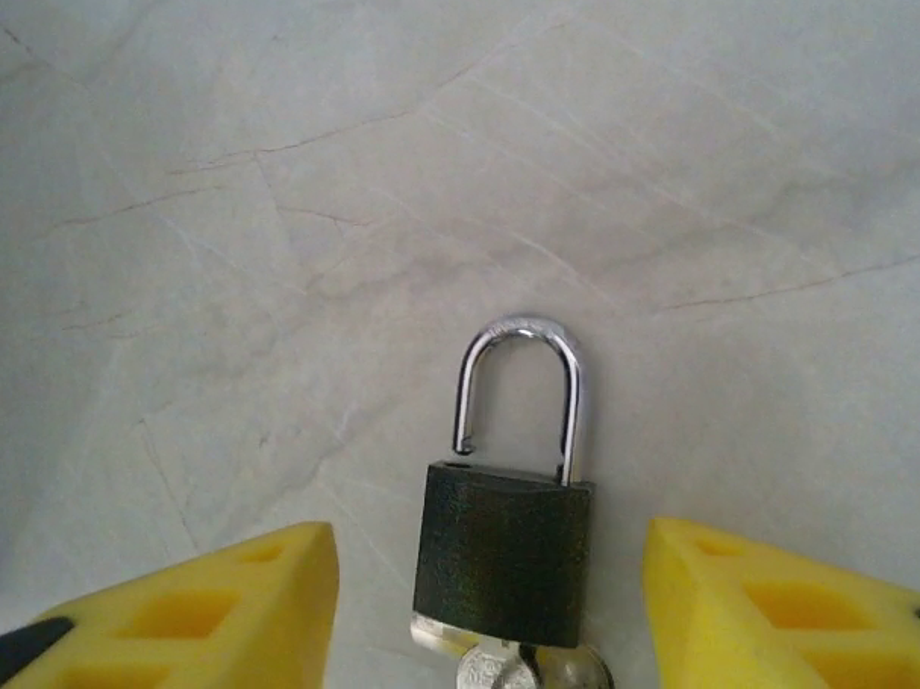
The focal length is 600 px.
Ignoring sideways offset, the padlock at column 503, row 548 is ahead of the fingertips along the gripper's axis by 1 cm.
